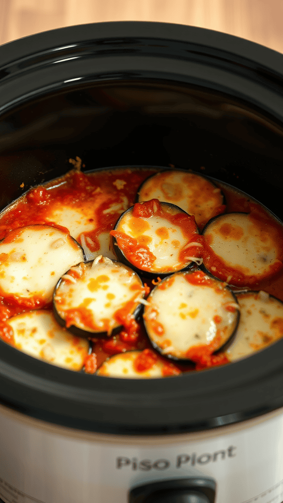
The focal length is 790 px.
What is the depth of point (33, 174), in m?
0.769
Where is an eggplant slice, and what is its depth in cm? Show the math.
Location: (189, 315)
Edges: (144, 325), (237, 302)
Apparent size = sqrt((237 - 144)^2 + (325 - 302)^2) = 96 px
True size: about 7.6 cm
Depth = focal length * true size / apparent size = 790 * 7.6 / 96 = 62.5 cm
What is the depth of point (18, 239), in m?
0.719
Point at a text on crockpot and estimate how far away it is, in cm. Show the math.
Location: (177, 462)
Edges: (116, 465), (235, 455)
Apparent size = sqrt((235 - 116)^2 + (465 - 455)^2) = 119 px
True size: about 7.8 cm
Depth = focal length * true size / apparent size = 790 * 7.8 / 119 = 51.8 cm
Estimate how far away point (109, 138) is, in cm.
76.7
